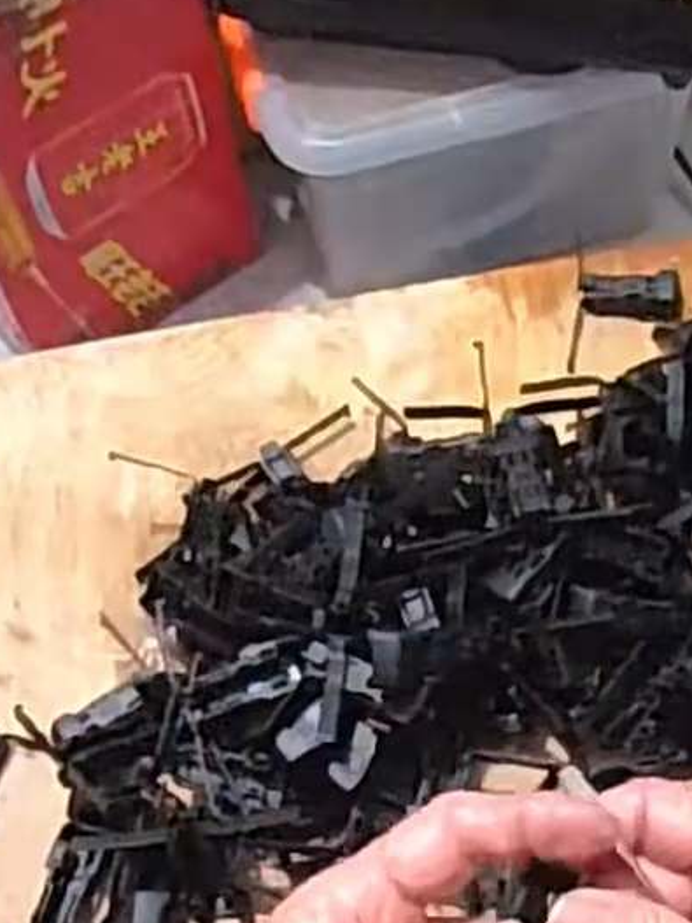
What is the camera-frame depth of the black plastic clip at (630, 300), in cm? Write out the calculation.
Edge pixels: (579, 300), (683, 295)
Actual size across the line of sight ≈ 4.9 cm
Size in pixels = √((683 − 579)² + (300 − 295)²) = 104 px
Focal length ≈ 1300 px
Distance = focal length × actual size / size in pixels = 1300 × 4.9 / 104 = 61.3 cm
